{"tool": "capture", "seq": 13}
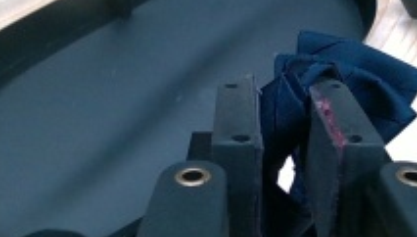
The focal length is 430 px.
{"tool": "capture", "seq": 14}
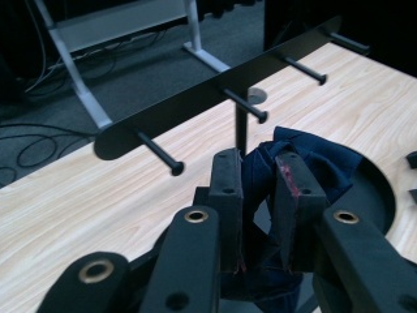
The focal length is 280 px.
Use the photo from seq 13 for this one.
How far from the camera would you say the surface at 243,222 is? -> Around 3.2 in.
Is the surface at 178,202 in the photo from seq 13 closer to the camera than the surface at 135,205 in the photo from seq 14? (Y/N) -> Y.
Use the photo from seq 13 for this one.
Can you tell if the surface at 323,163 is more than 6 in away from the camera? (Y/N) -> N.
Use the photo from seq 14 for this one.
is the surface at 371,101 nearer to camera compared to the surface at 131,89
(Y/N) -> Y.
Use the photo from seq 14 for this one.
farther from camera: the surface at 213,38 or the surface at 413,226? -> The surface at 213,38.
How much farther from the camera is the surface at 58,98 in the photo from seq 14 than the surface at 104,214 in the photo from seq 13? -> 52.7 in.
